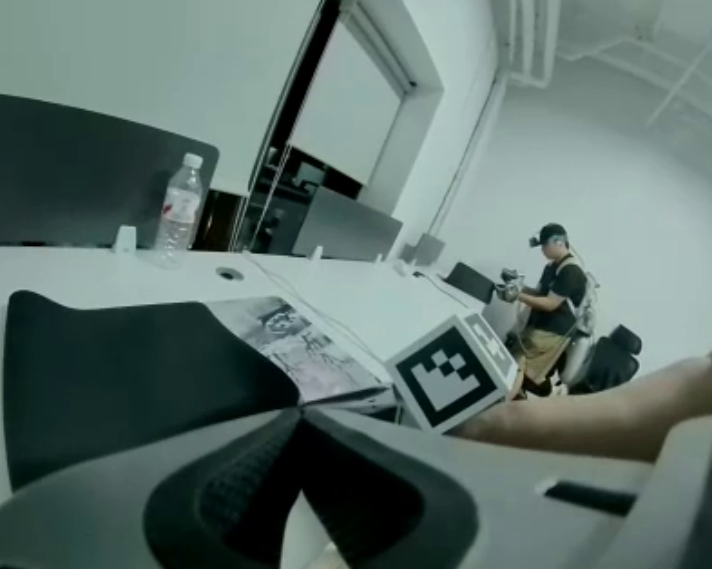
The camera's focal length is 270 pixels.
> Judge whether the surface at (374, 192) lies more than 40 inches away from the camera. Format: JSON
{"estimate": true}
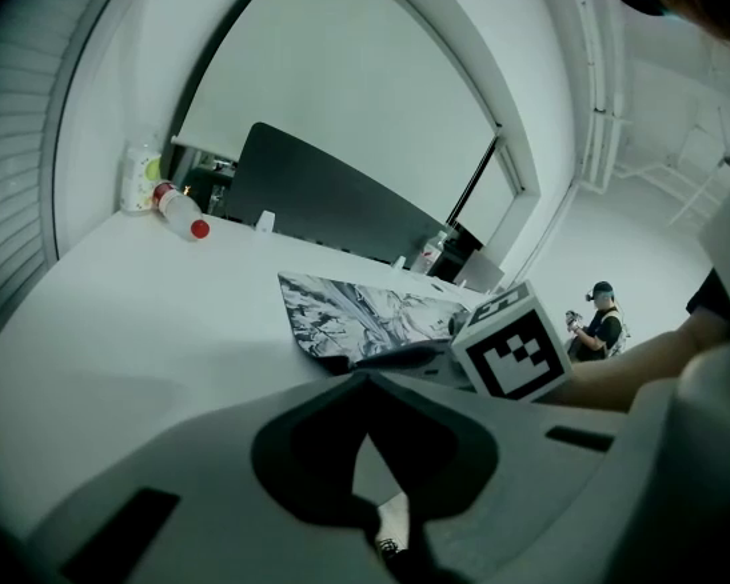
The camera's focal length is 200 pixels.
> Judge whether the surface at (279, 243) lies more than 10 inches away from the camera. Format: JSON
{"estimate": true}
